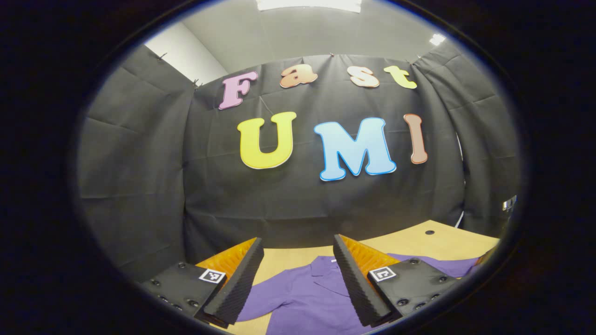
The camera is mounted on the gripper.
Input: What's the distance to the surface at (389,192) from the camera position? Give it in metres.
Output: 0.65 m
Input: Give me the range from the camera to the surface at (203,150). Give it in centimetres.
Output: 87 cm
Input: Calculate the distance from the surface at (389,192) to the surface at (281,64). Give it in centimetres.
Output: 125 cm
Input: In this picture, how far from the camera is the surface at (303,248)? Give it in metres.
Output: 0.67 m
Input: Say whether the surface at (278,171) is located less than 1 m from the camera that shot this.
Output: yep
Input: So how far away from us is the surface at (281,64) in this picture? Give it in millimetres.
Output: 882 mm
